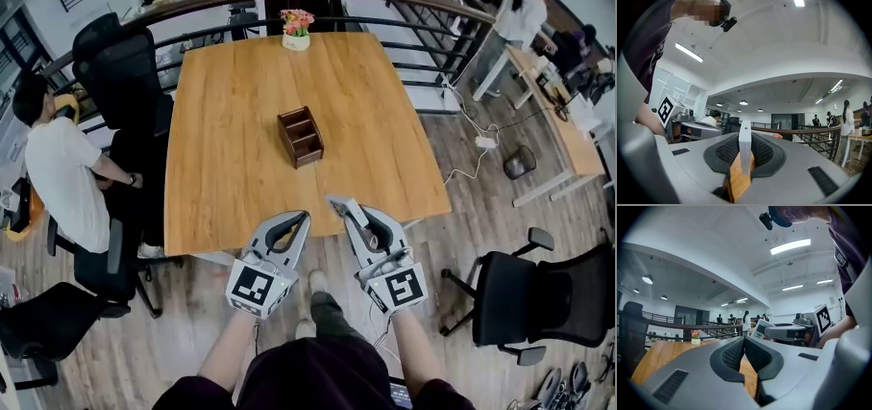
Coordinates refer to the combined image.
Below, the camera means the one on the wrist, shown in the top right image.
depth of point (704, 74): 318.6 centimetres
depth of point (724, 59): 277.6 centimetres
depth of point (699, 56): 172.7 centimetres
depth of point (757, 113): 737.4 centimetres
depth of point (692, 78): 264.4 centimetres
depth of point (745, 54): 246.6 centimetres
